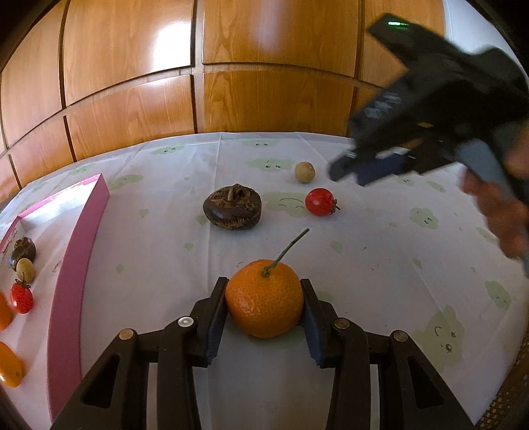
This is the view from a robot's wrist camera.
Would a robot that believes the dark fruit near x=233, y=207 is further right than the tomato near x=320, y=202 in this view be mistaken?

Yes.

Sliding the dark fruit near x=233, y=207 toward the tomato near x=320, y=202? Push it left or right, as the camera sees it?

Right.

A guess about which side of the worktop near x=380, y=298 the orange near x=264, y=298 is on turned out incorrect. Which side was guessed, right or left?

Right.

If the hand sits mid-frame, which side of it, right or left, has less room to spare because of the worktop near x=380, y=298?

Right.

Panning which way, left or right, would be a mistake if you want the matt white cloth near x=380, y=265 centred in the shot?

Left.

